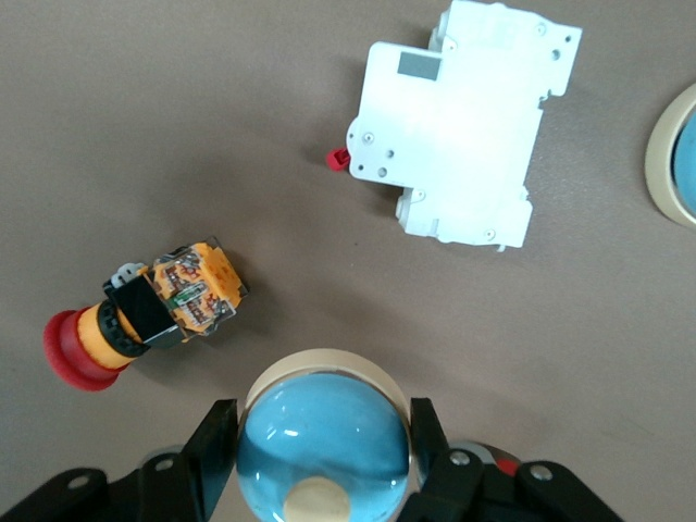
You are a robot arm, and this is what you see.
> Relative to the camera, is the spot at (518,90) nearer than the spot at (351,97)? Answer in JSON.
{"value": true}
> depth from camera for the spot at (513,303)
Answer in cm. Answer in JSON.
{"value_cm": 19.1}
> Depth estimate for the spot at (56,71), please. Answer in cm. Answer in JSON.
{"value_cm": 17.4}
